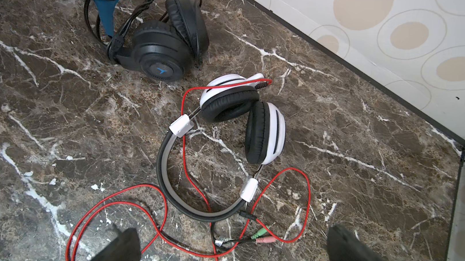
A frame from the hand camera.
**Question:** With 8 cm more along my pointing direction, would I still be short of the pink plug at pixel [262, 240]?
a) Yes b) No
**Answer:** a) Yes

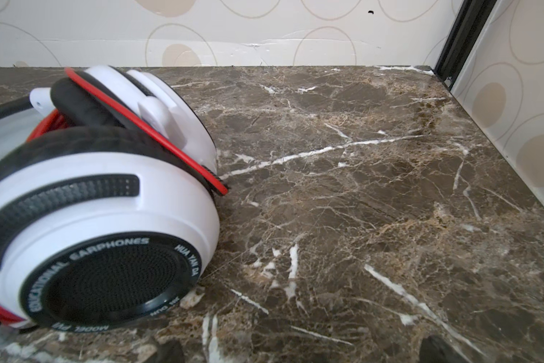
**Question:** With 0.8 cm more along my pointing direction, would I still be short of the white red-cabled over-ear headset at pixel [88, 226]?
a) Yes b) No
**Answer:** a) Yes

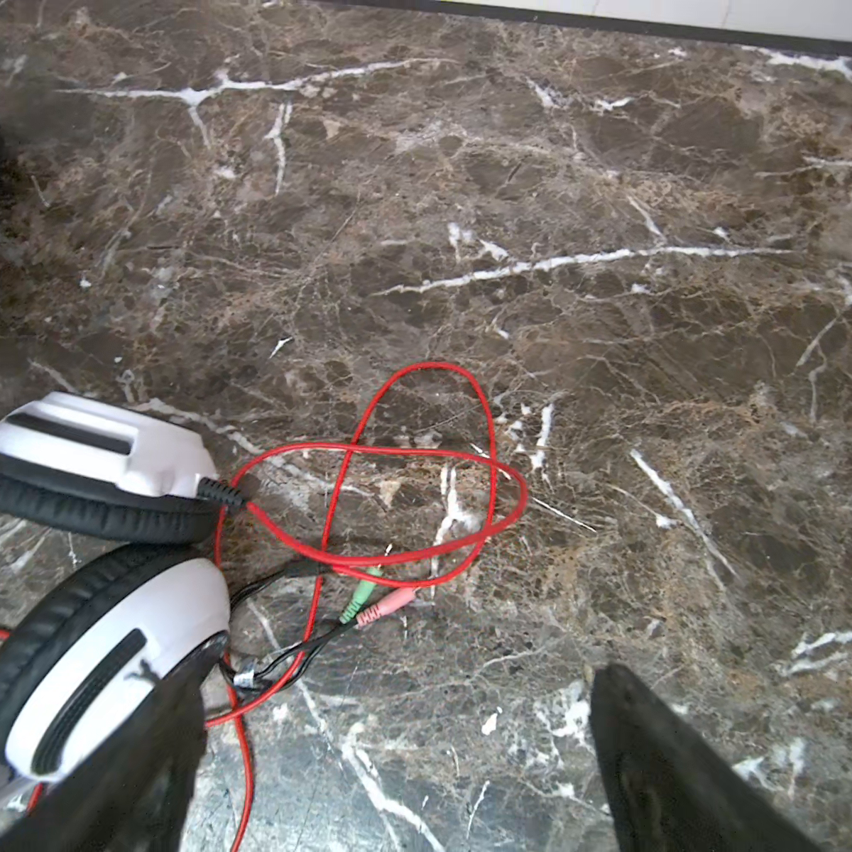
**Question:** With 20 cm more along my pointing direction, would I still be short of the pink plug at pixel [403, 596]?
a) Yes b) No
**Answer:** b) No

